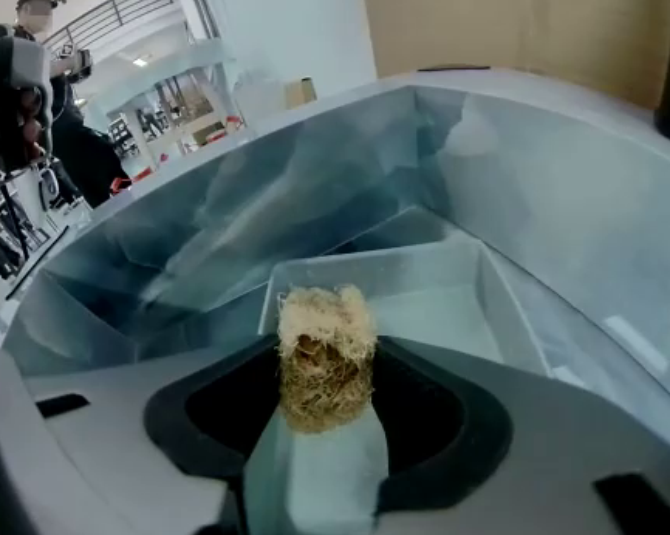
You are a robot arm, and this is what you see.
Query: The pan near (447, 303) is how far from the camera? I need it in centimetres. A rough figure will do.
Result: 17 centimeters.
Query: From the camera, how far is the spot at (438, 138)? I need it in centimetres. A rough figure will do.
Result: 17 centimeters.
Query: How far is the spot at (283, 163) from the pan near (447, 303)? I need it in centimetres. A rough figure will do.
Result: 16 centimeters.
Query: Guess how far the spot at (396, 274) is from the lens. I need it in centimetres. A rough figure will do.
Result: 18 centimeters.
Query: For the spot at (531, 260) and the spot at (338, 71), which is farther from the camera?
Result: The spot at (338, 71).
